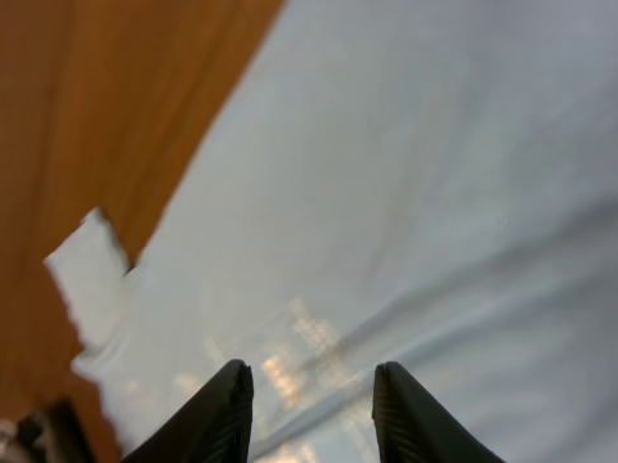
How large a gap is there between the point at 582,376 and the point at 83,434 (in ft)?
2.43

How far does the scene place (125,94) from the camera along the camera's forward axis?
1.158 ft

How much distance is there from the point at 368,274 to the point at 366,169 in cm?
6.3

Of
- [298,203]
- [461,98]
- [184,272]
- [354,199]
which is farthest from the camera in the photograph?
[184,272]

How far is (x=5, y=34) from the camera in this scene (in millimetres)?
365

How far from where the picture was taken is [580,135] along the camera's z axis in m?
0.17

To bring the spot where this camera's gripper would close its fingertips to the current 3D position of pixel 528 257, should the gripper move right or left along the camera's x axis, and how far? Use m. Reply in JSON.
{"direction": "right", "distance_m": 0.101}

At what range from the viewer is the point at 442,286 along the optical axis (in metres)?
0.22

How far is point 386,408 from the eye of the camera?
0.08m

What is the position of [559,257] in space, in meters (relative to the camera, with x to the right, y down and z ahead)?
(0.111, 0.012, 0.183)

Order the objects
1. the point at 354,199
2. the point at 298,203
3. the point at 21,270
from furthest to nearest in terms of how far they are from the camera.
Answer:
the point at 21,270 → the point at 298,203 → the point at 354,199

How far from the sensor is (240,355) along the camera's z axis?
0.35m

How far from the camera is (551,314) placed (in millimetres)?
191

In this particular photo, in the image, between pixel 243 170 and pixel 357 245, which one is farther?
pixel 243 170

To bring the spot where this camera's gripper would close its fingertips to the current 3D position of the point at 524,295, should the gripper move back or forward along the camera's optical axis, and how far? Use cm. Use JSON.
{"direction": "forward", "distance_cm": 10.1}

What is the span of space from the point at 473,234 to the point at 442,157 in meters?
0.04

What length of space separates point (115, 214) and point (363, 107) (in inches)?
11.82

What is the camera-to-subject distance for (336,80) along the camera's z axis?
0.23 meters

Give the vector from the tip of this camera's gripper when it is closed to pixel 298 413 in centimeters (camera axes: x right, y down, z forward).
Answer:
(-0.9, 10.7, 22.9)

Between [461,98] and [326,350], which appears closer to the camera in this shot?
[461,98]

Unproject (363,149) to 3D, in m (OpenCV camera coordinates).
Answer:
(0.030, -0.045, 0.229)

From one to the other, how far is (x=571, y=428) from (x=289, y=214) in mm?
191

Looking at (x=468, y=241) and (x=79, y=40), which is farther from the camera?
(x=79, y=40)

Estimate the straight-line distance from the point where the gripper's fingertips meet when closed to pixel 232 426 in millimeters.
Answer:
22

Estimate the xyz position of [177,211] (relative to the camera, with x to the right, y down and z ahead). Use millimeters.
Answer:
(-111, -17, 352)

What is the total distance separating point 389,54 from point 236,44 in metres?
0.11

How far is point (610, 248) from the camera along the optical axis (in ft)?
0.56
